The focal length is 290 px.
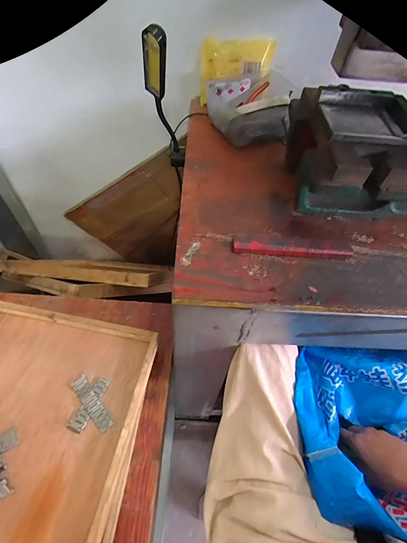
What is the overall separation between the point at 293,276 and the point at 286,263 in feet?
0.07

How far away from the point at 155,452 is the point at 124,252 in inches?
28.78

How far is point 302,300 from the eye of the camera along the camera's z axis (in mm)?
334

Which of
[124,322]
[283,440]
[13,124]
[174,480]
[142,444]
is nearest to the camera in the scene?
[283,440]

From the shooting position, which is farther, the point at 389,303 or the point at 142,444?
the point at 142,444

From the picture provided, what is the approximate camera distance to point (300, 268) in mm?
365

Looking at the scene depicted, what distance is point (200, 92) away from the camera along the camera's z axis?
0.62 meters

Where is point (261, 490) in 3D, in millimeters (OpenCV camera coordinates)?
(72, 268, 356)

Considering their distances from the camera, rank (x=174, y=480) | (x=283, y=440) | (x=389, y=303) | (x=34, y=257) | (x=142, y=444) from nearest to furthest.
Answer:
(x=389, y=303) → (x=283, y=440) → (x=142, y=444) → (x=174, y=480) → (x=34, y=257)

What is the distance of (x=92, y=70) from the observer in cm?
60.1

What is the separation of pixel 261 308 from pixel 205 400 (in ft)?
1.64

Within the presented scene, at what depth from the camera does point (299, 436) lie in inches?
15.21

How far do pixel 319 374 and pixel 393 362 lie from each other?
0.350ft

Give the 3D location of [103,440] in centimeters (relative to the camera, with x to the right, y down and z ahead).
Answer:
(-13.6, 23.2, 39.7)

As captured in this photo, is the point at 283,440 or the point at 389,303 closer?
the point at 389,303

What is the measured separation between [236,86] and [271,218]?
0.31 meters

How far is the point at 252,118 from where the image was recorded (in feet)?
1.77

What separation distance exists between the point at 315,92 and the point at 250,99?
214 mm

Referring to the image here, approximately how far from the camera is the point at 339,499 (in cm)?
34.1

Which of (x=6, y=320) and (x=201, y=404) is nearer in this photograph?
(x=6, y=320)

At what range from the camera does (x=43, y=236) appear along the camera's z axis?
1008mm

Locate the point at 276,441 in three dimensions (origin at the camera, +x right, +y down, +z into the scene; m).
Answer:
(0.095, 0.221, 0.377)

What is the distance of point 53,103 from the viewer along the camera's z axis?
66.4cm
